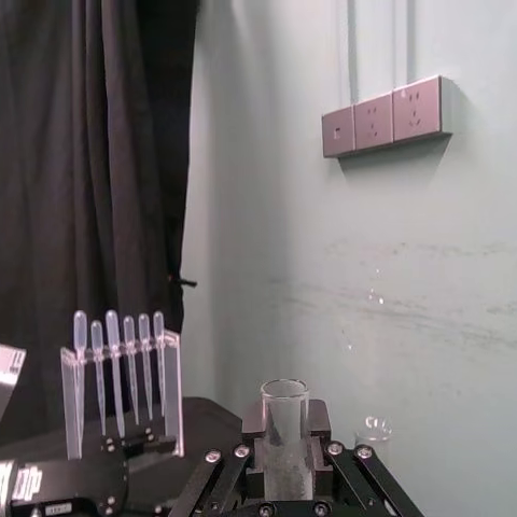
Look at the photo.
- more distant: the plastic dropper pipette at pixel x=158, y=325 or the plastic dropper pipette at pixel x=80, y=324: the plastic dropper pipette at pixel x=158, y=325
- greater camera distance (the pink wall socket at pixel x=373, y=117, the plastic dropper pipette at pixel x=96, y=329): the pink wall socket
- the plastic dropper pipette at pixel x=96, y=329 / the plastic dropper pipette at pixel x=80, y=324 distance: 0.03 meters
